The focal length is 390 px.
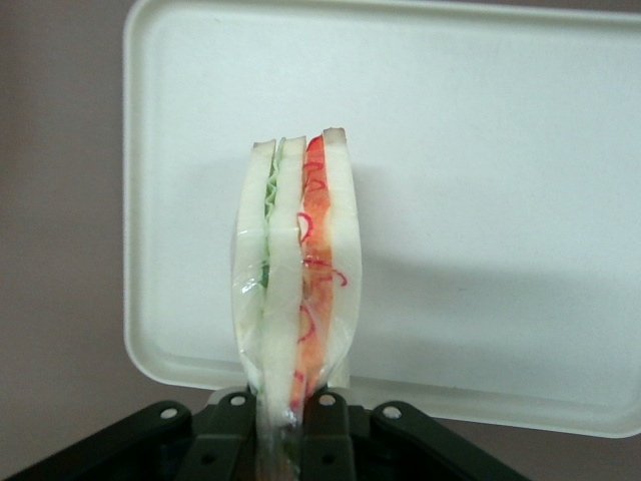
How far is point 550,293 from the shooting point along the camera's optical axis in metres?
0.27

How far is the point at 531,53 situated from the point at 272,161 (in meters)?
0.18

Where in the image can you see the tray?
(481,200)

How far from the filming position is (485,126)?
0.25 m

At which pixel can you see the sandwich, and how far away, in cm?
(296,272), 14.1 cm

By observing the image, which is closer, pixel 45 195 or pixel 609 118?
pixel 609 118

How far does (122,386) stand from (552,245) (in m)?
0.33

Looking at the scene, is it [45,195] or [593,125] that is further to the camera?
[45,195]

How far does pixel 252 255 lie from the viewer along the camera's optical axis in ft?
0.47

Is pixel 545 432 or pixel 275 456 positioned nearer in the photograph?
pixel 275 456

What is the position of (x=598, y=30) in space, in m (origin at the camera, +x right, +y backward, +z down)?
(0.167, -0.235, -0.130)

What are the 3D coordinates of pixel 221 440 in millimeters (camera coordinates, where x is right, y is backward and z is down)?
(-24, -93, 47)

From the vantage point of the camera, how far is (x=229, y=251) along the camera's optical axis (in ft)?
0.90

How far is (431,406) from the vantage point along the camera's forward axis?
0.929 ft

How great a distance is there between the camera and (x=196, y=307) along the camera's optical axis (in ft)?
0.94

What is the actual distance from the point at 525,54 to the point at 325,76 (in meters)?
0.13

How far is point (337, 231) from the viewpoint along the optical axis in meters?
0.15

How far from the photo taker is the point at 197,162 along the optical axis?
267mm

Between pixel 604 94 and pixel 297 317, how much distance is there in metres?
0.24
